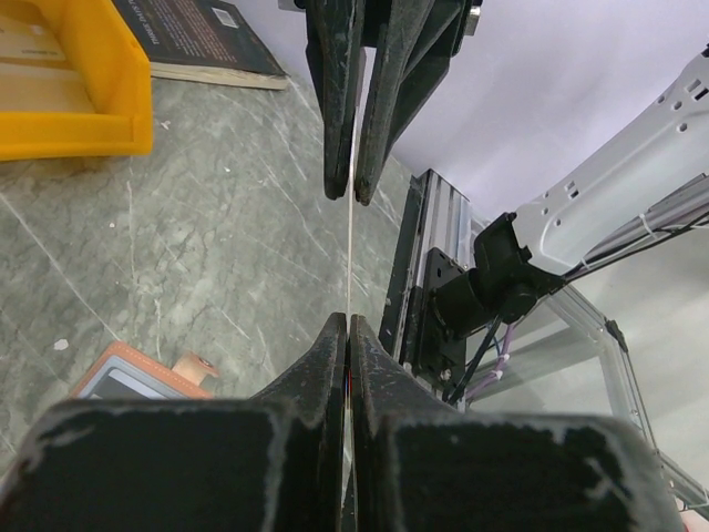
### How far does the surface at x=507, y=34 lie from the point of view of this shot in cm? Tell me briefly.
The depth at the surface at x=507, y=34 is 55.8 cm.

### Estimate depth: the surface at x=692, y=217. [cm] Use a full sentence.
The surface at x=692, y=217 has a depth from the camera of 64.5 cm.

### Guess how far the surface at x=609, y=20 is from the lens. [cm] Use a full sentence.
From the lens, the surface at x=609, y=20 is about 52.3 cm away.

### Depth comparison between the surface at x=38, y=71 and the surface at x=330, y=253: which is farther? Use a full sentence.
Of the surface at x=38, y=71 and the surface at x=330, y=253, the one farther from the camera is the surface at x=330, y=253.

### Let me know the depth of the surface at x=670, y=153. [cm] Tell me briefly.
The depth at the surface at x=670, y=153 is 30.8 cm.

